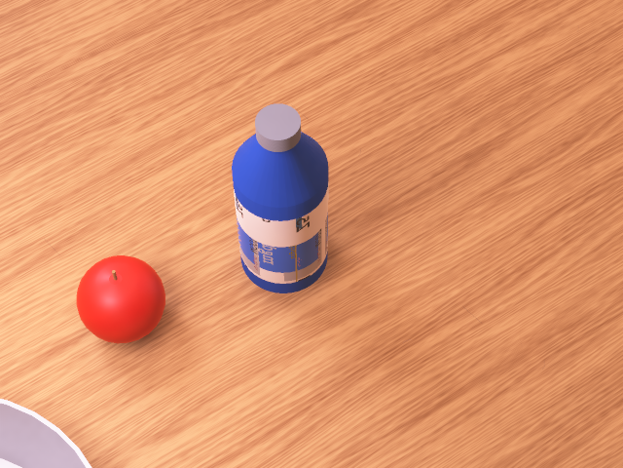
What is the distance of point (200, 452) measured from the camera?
34.71 inches

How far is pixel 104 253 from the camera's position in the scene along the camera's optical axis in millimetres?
968

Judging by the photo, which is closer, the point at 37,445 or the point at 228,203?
the point at 37,445

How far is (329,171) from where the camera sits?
100.8 centimetres

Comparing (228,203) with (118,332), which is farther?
(228,203)

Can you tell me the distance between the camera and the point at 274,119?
825 mm

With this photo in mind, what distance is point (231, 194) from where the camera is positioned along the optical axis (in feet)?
3.27

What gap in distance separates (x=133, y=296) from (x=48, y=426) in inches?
4.23

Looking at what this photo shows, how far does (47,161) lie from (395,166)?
28.0 cm

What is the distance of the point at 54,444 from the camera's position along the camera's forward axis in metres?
0.85

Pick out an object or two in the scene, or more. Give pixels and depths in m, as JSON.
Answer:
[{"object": "bottle", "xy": [281, 203], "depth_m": 0.848}]

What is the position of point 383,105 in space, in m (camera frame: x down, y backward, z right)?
(-0.106, -1.043, 0.059)

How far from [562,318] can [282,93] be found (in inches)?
11.78

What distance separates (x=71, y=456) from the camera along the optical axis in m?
0.84

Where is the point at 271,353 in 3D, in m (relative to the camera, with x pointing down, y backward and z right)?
(0.087, -0.922, -0.030)

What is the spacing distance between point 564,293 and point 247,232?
0.804 feet

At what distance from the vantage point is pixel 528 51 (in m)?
1.07
